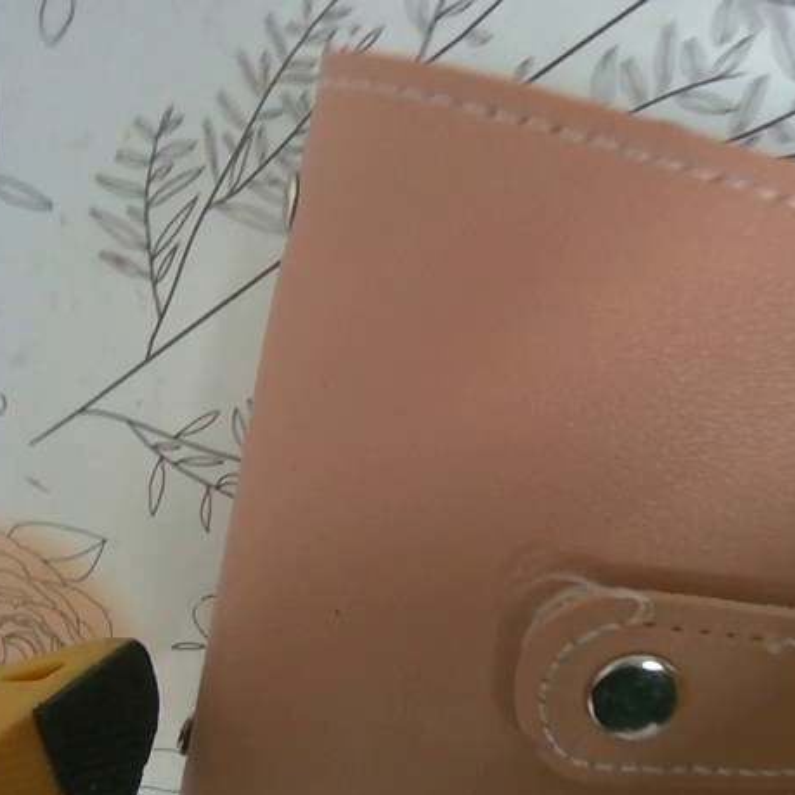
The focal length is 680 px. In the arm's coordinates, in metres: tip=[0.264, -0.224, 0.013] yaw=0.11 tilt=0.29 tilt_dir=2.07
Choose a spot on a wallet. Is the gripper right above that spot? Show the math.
Wallet: pixel (615, 399)
Spot straight below the gripper: (482, 669)
Offset right in the picture ≈ 0.016 m
Offset up in the picture ≈ 0.041 m
Picture right, in the arm's axes = (cos(yaw), sin(yaw)) = (cos(0.11), sin(0.11)) = (0.994, 0.110)
Picture up, in the arm's axes = (-sin(yaw), cos(yaw)) = (-0.110, 0.994)
Move = offset right · picture right + offset up · picture up = 0.016 · (0.994, 0.110) + 0.041 · (-0.110, 0.994) = (0.011, 0.043) m
New position = tip + move = (0.264, -0.224) + (0.011, 0.043) = (0.275, -0.181) m
Distance to move = √(0.011² + 0.043²) = 0.044 m
Lined up (within 0.02 m)? 0.044 ≥ 0.02, so no
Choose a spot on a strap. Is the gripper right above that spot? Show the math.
Strap: pixel (719, 676)
Spot straight below the gripper: (482, 669)
Offset right in the picture ≈ 0.026 m
Offset up in the picture ≈ 0.012 m
Picture right, in the arm's axes = (cos(yaw), sin(yaw)) = (cos(0.11), sin(0.11)) = (0.994, 0.110)
Picture up, in the arm's axes = (-sin(yaw), cos(yaw)) = (-0.110, 0.994)
Move = offset right · picture right + offset up · picture up = 0.026 · (0.994, 0.110) + 0.012 · (-0.110, 0.994) = (0.025, 0.015) m
New position = tip + move = (0.264, -0.224) + (0.025, 0.015) = (0.289, -0.209) m
Distance to move = √(0.025² + 0.015²) = 0.029 m
Lined up (within 0.02 m)? 0.029 ≥ 0.02, so no
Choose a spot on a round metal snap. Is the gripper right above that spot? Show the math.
Round metal snap: pixel (636, 695)
Spot straight below the gripper: (482, 669)
Offset right in the picture ≈ 0.018 m
Offset up in the picture ≈ 0.010 m (measured parallel to the ground, though from here the point appears below the landing spot)
Picture right, in the arm's axes = (cos(yaw), sin(yaw)) = (cos(0.11), sin(0.11)) = (0.994, 0.110)
Picture up, in the arm's axes = (-sin(yaw), cos(yaw)) = (-0.110, 0.994)
Move = offset right · picture right + offset up · picture up = 0.018 · (0.994, 0.110) + 0.010 · (-0.110, 0.994) = (0.017, 0.012) m
New position = tip + move = (0.264, -0.224) + (0.017, 0.012) = (0.281, -0.212) m
Distance to move = √(0.017² + 0.012²) = 0.021 m
Lined up (within 0.02 m)? 0.021 ≥ 0.02, so no
